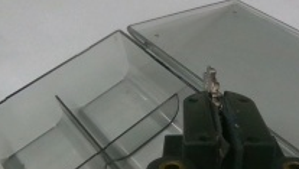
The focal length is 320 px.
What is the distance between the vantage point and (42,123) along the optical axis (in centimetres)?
23.2

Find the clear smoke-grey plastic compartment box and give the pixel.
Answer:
[60, 125]

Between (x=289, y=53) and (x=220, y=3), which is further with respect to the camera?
(x=220, y=3)

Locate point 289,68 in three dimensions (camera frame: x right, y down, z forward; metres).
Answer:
(0.108, -0.012, 0.232)

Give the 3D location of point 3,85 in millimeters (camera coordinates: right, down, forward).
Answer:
(-121, 2, 279)

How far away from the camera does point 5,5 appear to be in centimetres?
36.6

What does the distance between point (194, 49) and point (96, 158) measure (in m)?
0.127

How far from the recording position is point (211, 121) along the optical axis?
0.284ft

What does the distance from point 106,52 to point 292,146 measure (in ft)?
0.468

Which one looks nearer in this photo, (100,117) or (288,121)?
(288,121)

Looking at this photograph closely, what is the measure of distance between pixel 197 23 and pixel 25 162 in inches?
7.10

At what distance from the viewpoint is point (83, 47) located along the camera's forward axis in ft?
0.964

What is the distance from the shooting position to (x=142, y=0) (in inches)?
12.85

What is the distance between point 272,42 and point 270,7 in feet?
0.158

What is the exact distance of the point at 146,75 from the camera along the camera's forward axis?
0.244 metres

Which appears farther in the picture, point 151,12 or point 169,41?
point 151,12

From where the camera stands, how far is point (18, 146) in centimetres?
22.9

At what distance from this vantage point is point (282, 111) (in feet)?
0.684
